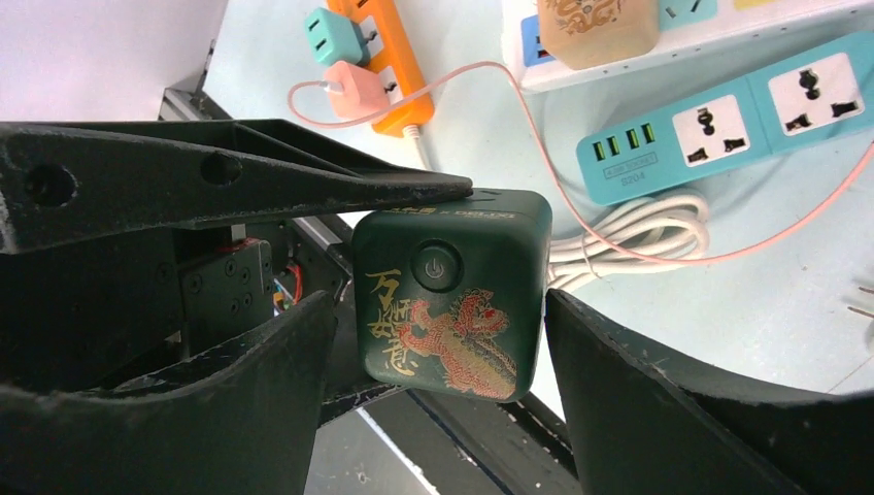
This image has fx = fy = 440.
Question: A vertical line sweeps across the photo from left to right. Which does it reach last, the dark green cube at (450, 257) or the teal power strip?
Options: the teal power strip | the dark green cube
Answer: the teal power strip

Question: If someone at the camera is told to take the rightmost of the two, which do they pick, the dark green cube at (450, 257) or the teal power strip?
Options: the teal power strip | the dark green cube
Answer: the teal power strip

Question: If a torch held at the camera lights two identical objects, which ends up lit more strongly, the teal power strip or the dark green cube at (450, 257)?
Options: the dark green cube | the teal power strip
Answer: the dark green cube

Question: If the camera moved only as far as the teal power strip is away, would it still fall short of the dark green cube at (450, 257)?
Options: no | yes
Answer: no

